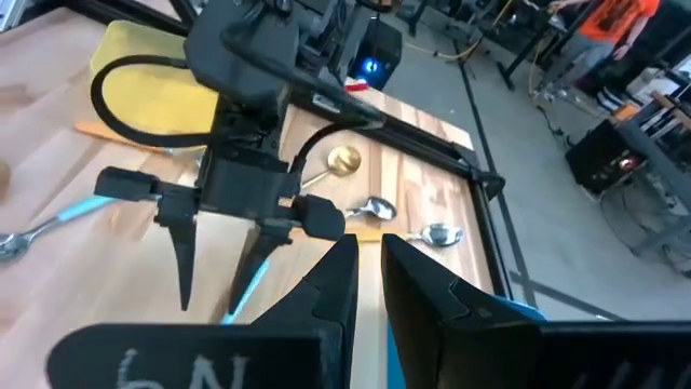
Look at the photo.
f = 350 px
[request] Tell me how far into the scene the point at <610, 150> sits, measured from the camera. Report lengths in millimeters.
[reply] Approx. 2845 mm.
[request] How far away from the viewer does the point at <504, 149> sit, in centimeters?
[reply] Approx. 291.4 cm.
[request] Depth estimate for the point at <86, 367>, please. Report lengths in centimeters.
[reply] Approx. 3.6 cm.
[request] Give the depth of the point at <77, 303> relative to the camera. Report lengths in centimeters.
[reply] Approx. 28.7 cm.
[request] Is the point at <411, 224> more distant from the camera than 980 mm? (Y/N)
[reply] N.
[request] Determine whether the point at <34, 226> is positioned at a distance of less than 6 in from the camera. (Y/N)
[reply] N.
